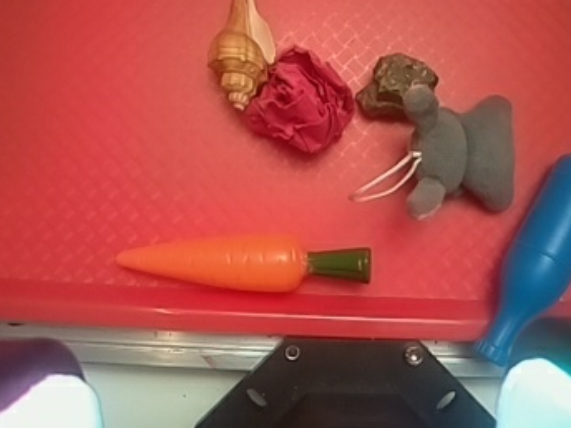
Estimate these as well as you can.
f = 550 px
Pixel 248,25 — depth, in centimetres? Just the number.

26.9

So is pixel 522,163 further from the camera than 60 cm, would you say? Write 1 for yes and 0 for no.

0

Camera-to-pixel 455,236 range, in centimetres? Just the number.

28.5

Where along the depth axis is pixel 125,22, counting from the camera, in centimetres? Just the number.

28.6

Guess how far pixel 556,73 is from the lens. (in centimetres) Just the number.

28.6

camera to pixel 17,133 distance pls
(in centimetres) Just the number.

28.6

